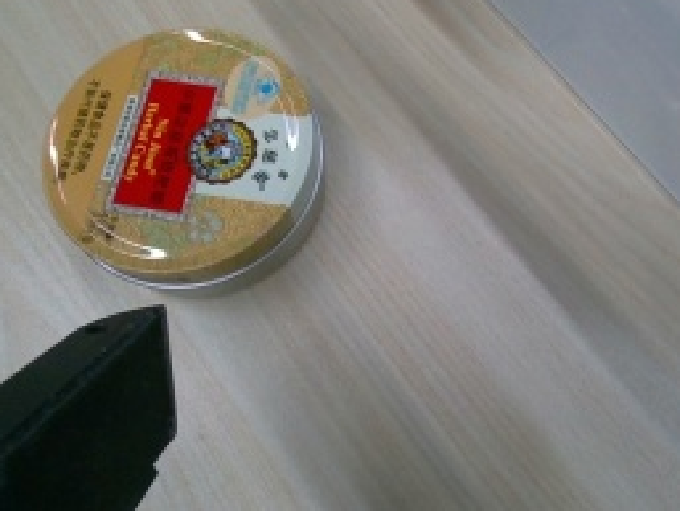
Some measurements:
Query: I'm wondering whether the round herbal candy tin is less wide than 4 cm.
Result: No.
Query: what depth is the round herbal candy tin at
Result: Estimated at 14.5 cm.
